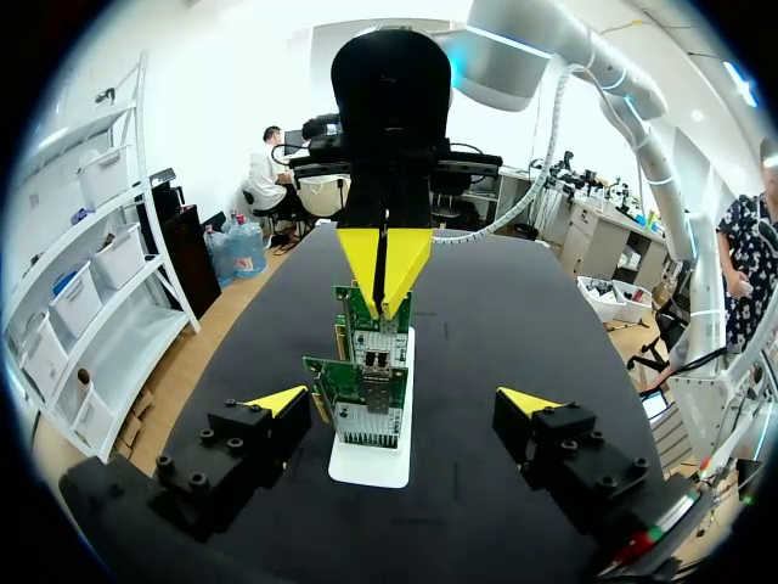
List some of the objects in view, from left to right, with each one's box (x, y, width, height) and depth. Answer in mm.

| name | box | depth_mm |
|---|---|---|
| blue water jug | [205, 225, 31, 62] | 1515 |
| blue water jug | [227, 214, 39, 63] | 1635 |
| black office chair | [243, 190, 67, 48] | 2168 |
| green circuit board | [303, 356, 104, 54] | 155 |
| green circuit board | [334, 286, 78, 47] | 222 |
| white storage bin | [577, 276, 49, 46] | 1468 |

